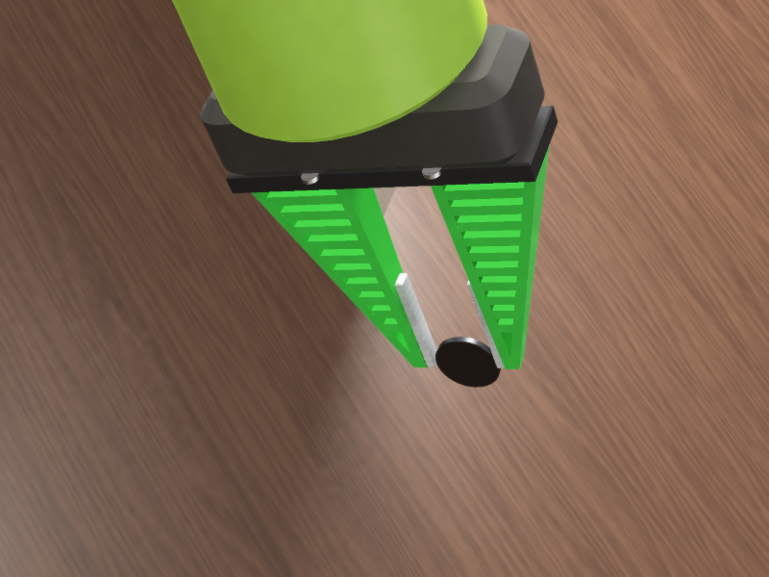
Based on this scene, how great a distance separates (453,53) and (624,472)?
3.645ft

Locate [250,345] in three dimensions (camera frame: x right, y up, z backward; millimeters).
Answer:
(-124, -53, -1390)

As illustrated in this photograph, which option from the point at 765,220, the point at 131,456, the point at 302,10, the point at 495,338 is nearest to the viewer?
the point at 302,10

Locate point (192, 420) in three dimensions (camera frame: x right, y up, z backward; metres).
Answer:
(-0.171, -0.118, -1.344)

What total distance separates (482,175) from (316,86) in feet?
0.177

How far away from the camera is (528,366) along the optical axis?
56.74 inches

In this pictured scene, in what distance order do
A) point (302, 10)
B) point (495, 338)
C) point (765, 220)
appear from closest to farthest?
point (302, 10) → point (495, 338) → point (765, 220)

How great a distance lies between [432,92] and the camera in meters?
0.344

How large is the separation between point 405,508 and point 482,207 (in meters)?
0.990

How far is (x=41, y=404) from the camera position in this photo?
1321 mm

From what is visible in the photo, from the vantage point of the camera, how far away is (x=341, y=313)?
1425 mm

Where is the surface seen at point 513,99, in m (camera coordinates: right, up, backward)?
(0.030, 0.044, -0.352)

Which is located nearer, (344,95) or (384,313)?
(344,95)

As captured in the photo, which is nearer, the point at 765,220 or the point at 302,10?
the point at 302,10

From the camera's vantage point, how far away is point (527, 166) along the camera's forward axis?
1.186 ft

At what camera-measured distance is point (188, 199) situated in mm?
1446

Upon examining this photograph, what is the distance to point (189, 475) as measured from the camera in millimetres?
1320

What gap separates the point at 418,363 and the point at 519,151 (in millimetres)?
95

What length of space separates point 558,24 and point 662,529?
57.3 centimetres

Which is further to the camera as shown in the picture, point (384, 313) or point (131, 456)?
point (131, 456)

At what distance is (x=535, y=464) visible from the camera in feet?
4.580

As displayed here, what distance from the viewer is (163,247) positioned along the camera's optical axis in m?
1.417

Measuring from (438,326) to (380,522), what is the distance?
0.208m
